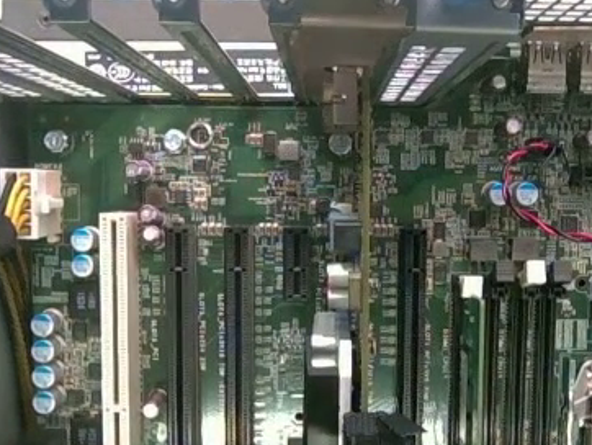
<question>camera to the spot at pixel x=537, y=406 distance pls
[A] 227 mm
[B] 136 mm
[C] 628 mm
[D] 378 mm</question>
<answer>[A]</answer>
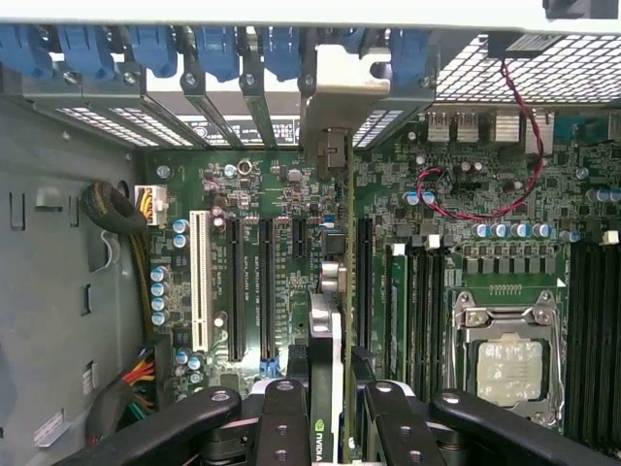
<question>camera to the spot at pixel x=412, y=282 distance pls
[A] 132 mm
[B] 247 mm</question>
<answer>[B]</answer>
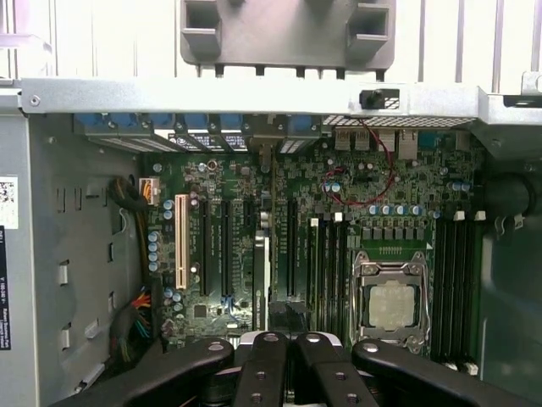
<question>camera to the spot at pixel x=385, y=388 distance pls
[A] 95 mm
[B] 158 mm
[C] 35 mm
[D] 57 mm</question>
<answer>[A]</answer>
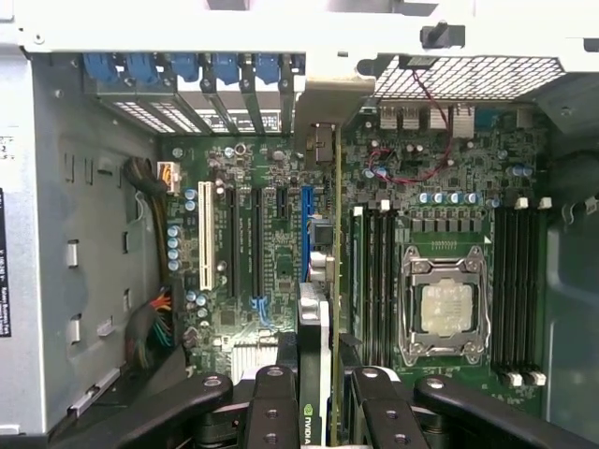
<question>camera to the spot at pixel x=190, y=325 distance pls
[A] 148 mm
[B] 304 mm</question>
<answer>[B]</answer>
